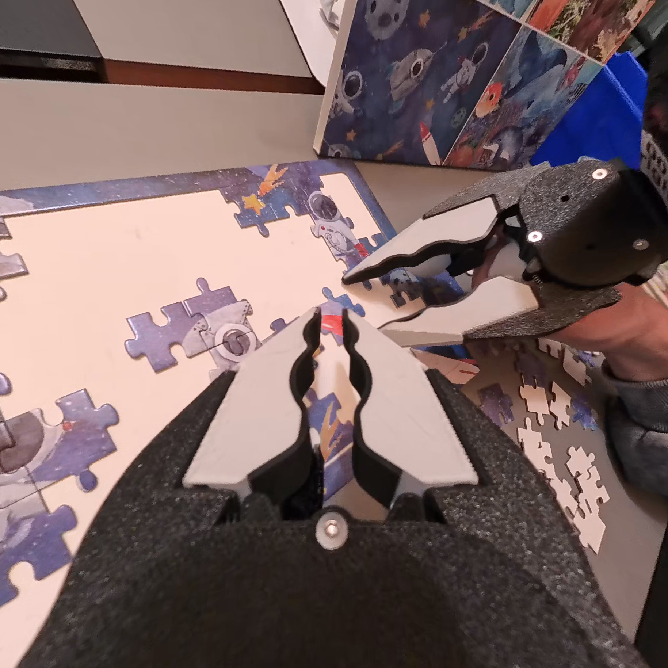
| d_depth(point (100, 41), point (10, 102)) | 3.6 cm |
| straight-line distance point (244, 492) to point (614, 469) | 35.6 cm |
| farther from camera (point (614, 469) vs point (481, 16)) | Point (614, 469) |
| point (399, 92) camera range | 23.1 cm |
| measured depth of point (244, 492) | 6.2 cm |
